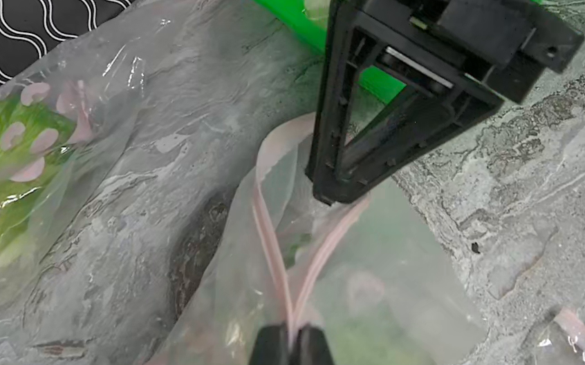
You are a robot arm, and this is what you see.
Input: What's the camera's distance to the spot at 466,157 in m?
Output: I'd say 0.387 m.
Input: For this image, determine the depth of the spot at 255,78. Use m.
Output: The camera is 0.490 m from the spot at 255,78.
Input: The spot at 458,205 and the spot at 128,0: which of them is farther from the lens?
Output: The spot at 128,0, by depth.
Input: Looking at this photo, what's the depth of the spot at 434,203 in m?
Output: Roughly 0.377 m.
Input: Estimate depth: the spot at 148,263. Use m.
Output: The depth is 0.423 m.
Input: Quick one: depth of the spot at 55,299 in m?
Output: Close to 0.430 m.
